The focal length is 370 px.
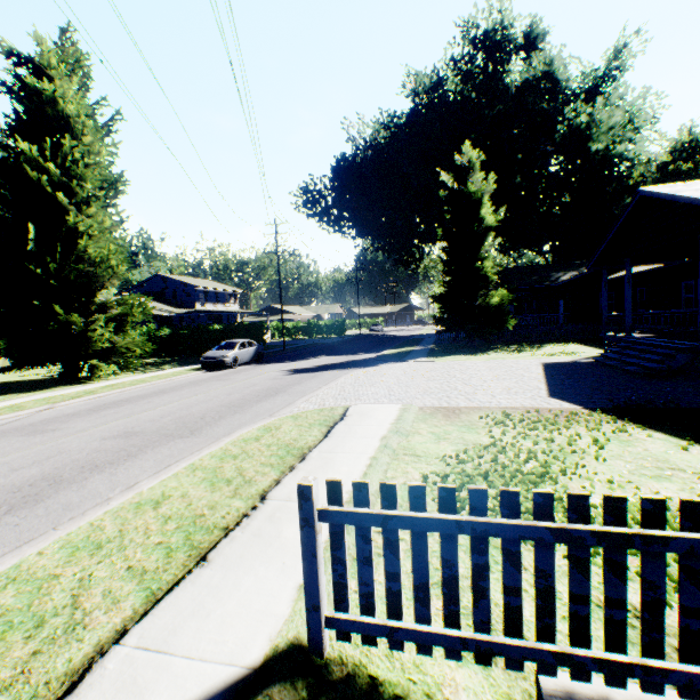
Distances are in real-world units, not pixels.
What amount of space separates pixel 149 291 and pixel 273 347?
22.6 metres

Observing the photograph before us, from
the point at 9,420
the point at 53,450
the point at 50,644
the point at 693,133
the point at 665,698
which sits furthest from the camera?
the point at 693,133

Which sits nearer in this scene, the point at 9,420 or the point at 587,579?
the point at 587,579

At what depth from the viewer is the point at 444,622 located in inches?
98.1

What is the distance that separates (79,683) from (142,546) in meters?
1.60

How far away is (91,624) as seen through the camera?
2.99 m

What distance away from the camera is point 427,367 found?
688 inches

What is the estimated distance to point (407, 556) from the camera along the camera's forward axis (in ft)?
12.3

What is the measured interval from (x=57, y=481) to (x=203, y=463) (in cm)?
243

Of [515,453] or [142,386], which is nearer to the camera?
[515,453]

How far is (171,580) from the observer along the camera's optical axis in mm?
3439

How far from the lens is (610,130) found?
35.6 metres

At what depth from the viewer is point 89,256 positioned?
1959 cm

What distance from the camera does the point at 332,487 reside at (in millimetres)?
2616

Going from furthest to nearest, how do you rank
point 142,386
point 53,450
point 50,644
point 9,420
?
point 142,386 → point 9,420 → point 53,450 → point 50,644

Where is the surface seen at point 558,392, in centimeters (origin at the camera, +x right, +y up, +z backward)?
(613, -124, -1062)

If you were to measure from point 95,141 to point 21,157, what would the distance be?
345cm

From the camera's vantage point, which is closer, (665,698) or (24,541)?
(665,698)

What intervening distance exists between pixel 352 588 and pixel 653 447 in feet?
19.5

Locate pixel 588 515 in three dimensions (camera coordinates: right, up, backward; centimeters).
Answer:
(145, -100, -219)

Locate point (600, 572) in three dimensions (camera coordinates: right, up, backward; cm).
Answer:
(250, -223, -363)

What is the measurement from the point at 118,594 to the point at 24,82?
2708cm

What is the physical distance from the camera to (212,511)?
4700 mm
